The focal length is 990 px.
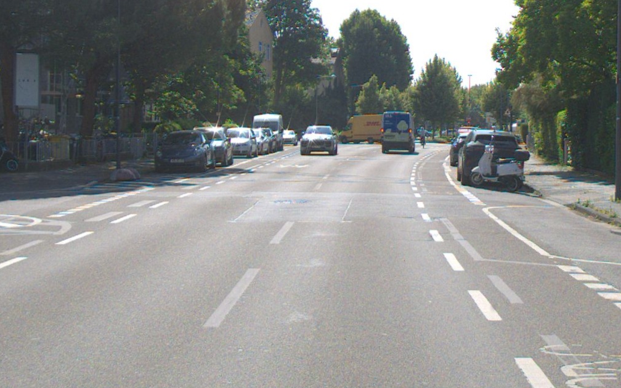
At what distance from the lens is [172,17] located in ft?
124

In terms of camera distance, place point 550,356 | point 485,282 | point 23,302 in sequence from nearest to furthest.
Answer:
point 550,356, point 23,302, point 485,282

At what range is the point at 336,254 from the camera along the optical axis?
474 inches

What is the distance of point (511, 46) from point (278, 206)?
2347 centimetres

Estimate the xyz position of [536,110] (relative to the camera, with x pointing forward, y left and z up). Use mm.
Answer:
(47089, -10888, 3800)

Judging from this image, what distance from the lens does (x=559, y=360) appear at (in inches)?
258

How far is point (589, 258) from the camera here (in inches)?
474

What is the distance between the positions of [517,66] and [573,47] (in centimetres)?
604

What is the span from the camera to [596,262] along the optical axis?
1164cm

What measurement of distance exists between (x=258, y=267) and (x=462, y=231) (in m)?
4.96

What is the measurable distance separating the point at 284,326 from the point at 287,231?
23.0 feet

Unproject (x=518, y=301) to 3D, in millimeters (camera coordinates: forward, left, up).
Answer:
(8797, -1845, -913)

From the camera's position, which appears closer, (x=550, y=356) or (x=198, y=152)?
(x=550, y=356)

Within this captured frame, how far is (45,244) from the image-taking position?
13.0 metres

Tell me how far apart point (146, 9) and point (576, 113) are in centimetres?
1648

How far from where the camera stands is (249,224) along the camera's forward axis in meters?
15.6

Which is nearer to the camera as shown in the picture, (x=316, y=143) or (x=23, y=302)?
(x=23, y=302)

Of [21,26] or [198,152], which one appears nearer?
[21,26]

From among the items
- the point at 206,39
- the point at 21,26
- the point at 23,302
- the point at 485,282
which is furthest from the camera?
the point at 206,39

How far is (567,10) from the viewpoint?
33934 mm

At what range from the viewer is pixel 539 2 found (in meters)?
35.8

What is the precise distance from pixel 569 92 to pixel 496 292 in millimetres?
31110

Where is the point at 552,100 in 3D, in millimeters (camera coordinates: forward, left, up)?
(46481, -11525, 4196)
